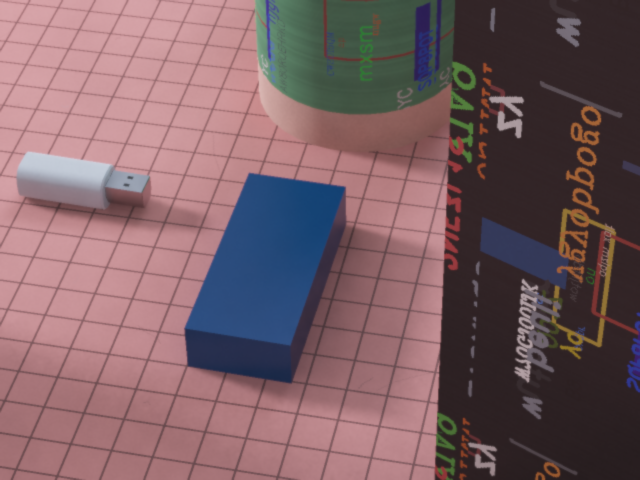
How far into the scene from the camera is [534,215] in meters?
0.369

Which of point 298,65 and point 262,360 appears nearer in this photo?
point 262,360

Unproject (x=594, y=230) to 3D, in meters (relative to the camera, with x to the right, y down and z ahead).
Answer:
(0.055, -0.002, 0.361)

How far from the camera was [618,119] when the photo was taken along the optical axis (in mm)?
340

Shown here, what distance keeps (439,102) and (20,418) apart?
171mm

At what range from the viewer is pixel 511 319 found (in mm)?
392

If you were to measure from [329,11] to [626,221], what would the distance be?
0.195m

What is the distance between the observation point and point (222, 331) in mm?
484

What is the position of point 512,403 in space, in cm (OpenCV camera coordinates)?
(4.4, 3.7, 40.9)

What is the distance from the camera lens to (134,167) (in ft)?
1.836

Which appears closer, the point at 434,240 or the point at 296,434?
the point at 296,434

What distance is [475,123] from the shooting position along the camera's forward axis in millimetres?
364

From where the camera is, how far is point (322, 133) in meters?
0.562

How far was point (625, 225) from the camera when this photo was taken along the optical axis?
1.164 ft

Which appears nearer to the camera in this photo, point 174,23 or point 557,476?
point 557,476

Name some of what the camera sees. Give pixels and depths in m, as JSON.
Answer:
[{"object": "plug", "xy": [80, 182], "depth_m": 0.538}]

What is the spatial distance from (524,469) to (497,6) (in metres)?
0.126

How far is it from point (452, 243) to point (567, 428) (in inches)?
2.00
